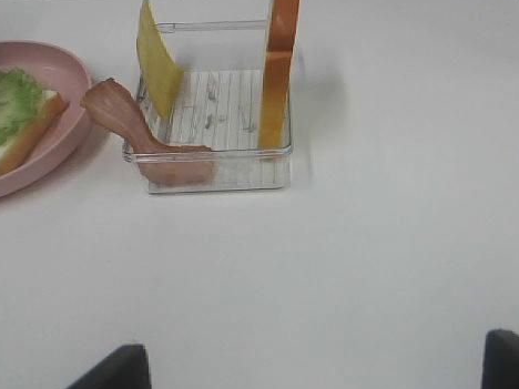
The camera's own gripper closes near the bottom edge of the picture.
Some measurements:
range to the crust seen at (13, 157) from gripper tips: 43.9 centimetres.
